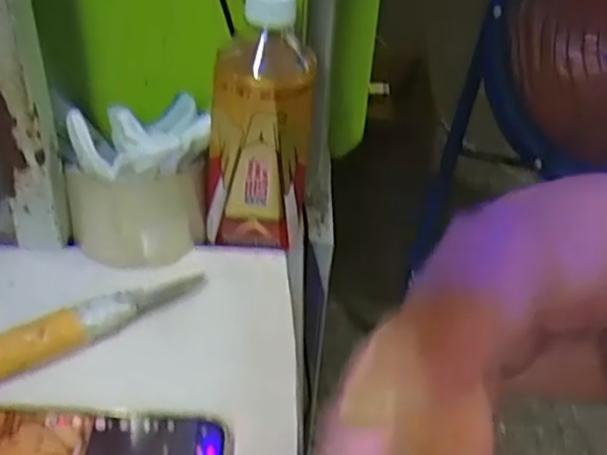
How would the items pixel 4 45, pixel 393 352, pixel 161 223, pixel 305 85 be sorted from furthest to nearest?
pixel 161 223, pixel 305 85, pixel 4 45, pixel 393 352

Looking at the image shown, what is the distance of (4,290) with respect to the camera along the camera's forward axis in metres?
0.44

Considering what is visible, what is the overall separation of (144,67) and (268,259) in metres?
0.16

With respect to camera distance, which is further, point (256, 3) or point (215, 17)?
point (215, 17)

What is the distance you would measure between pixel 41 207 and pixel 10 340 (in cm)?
10.2

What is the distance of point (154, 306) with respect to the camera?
0.43m

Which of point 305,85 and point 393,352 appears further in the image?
point 305,85

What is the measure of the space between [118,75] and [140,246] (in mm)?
124

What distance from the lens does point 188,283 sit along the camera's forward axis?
17.42 inches

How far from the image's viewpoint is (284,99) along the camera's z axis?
41.7 centimetres

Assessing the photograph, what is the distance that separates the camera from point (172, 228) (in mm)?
475

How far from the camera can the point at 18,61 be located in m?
0.38

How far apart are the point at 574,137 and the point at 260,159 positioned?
1357 mm

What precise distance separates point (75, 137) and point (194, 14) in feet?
0.36

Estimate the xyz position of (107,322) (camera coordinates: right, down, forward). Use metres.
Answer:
(-0.115, 0.056, 0.399)

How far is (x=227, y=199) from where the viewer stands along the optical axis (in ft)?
1.51

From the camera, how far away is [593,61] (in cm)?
150.1

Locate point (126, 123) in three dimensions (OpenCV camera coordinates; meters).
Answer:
(-0.118, -0.069, 0.450)

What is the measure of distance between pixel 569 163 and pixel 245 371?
145.7 cm

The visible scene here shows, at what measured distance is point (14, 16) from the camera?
0.36 m

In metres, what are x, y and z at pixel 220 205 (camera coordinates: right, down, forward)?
(-0.057, -0.015, 0.468)

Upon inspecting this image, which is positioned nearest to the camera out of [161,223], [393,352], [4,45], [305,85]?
[393,352]
